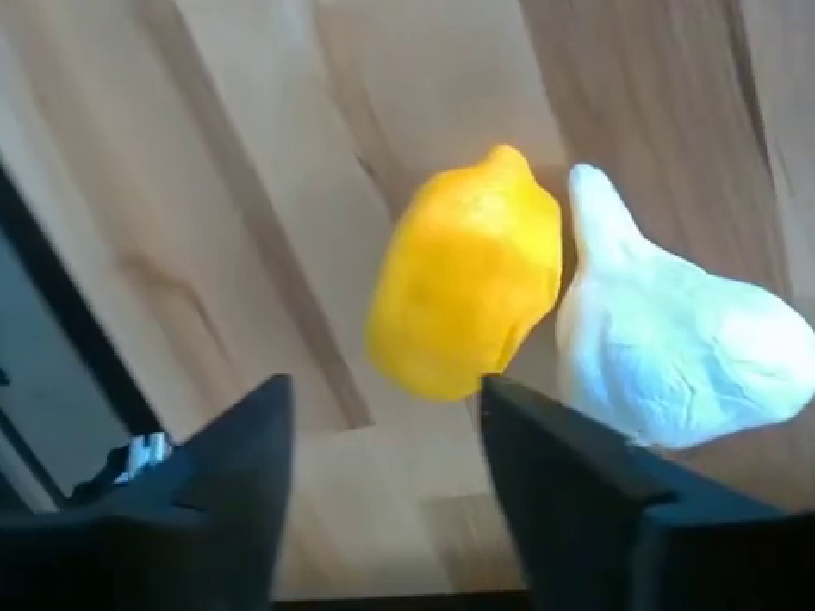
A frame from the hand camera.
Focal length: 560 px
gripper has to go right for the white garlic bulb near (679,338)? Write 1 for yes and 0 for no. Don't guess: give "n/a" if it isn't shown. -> 1
